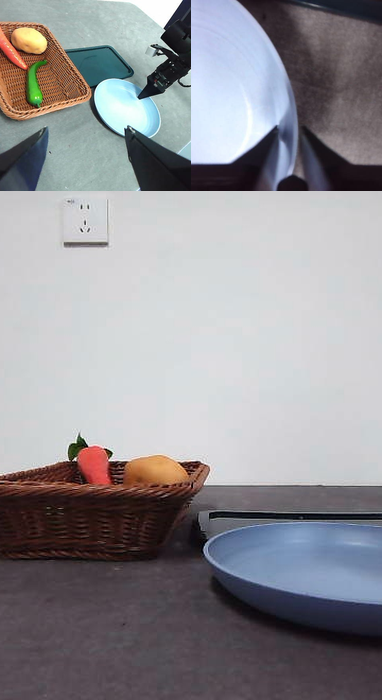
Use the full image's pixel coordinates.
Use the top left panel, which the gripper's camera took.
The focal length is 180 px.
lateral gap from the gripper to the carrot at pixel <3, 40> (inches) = 7.8 to the left
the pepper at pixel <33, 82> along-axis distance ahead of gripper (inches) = 10.8
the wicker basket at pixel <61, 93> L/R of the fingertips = left
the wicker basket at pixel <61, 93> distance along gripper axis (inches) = 12.3
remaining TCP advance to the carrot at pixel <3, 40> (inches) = 13.1
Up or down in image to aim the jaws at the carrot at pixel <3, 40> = up
